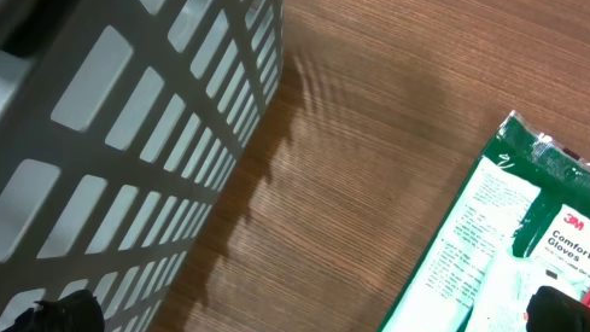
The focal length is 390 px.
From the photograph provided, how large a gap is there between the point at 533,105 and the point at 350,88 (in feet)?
0.530

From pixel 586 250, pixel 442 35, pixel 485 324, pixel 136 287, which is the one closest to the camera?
pixel 136 287

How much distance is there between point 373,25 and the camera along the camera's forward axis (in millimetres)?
356

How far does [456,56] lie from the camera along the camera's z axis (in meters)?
0.343

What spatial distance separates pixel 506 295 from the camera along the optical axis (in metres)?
0.263

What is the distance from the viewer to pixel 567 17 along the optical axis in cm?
34.1

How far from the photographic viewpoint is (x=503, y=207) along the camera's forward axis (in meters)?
0.303

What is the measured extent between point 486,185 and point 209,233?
0.765ft

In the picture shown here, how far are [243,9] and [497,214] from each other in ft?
0.806

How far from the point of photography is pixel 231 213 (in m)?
0.333

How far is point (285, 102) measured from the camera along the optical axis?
1.143 ft

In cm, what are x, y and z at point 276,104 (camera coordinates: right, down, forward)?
(-1.5, -5.4, 34.9)

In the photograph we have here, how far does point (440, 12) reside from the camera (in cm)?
35.2

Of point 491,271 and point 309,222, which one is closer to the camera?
point 491,271

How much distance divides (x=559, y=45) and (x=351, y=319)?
304 millimetres

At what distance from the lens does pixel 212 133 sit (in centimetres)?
23.7

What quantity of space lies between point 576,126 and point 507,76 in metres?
0.073

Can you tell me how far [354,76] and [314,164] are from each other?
0.087 meters

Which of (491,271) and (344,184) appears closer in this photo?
(491,271)

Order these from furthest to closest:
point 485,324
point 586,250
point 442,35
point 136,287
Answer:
point 442,35 > point 586,250 > point 485,324 > point 136,287

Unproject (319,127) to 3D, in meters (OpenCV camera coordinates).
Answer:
(0.022, -0.033, 0.341)

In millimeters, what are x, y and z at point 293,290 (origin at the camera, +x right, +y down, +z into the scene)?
(0, 101, 316)

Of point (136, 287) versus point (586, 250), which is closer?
point (136, 287)
